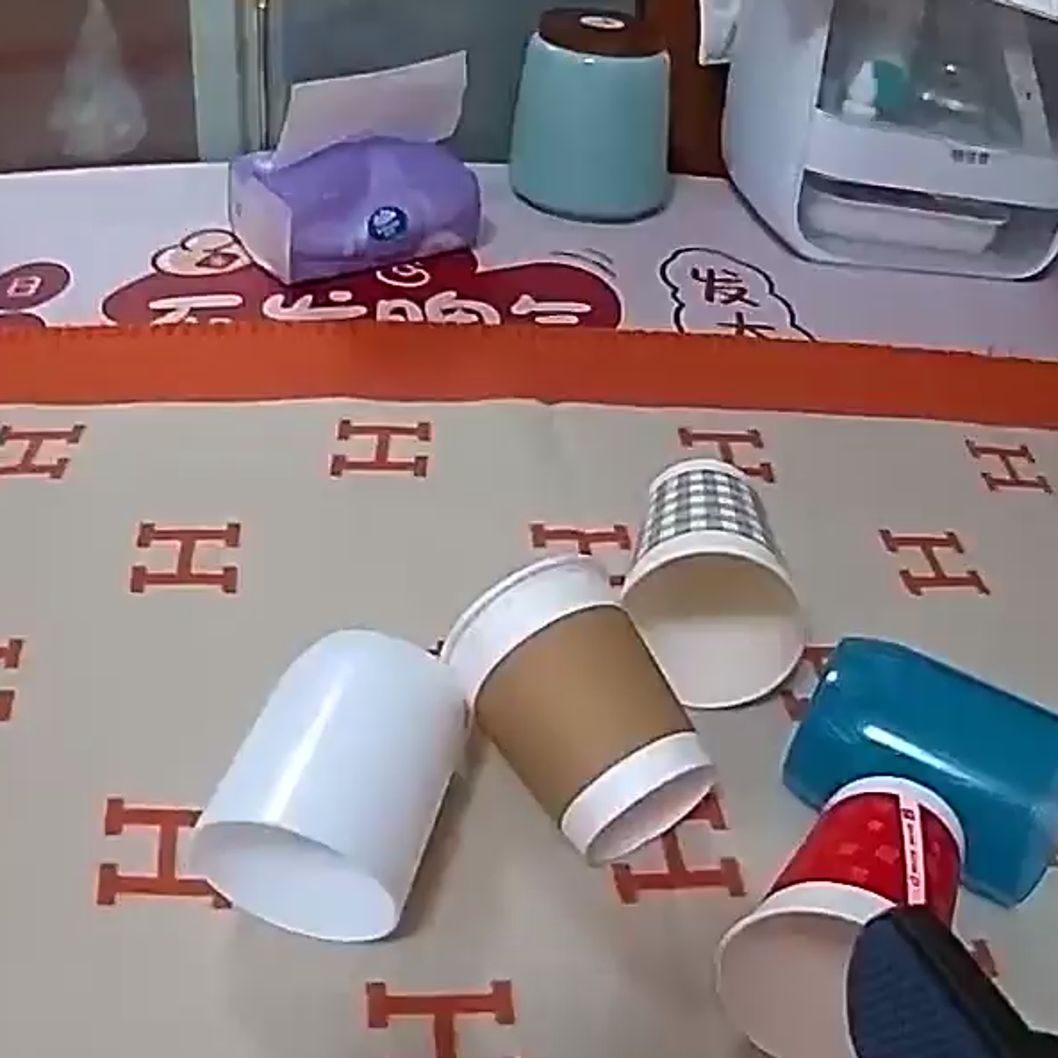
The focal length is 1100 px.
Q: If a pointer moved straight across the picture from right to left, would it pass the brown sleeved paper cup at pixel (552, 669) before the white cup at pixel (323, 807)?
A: yes
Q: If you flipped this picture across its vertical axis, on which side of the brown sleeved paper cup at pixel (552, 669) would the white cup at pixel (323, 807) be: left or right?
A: right
